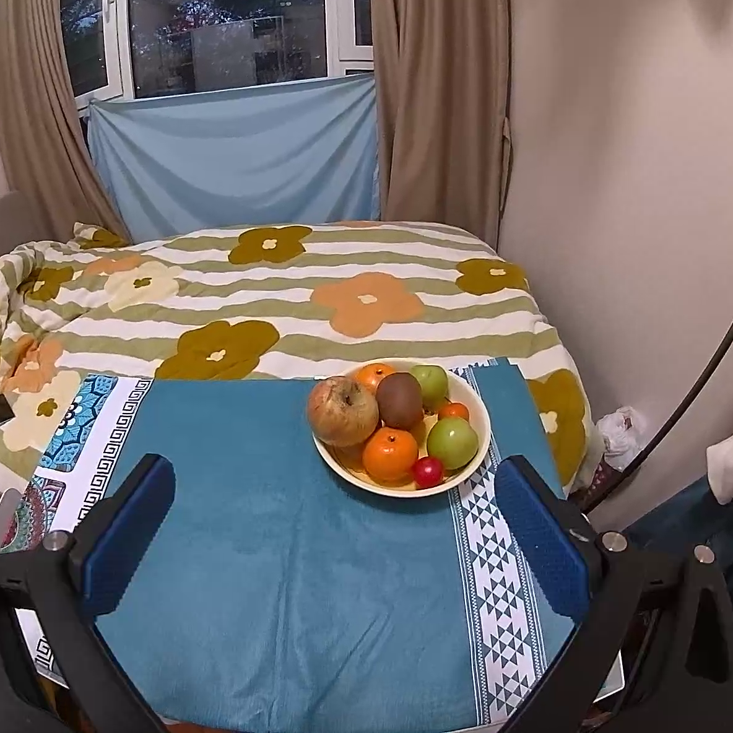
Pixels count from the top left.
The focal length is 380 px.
Moving the teal cloth seen at [288, 600] over to the brown kiwi requires a horizontal shift in the frame to the right.
The brown kiwi is the target; the vertical direction the teal cloth seen at [288, 600] needs to travel in the image is up.
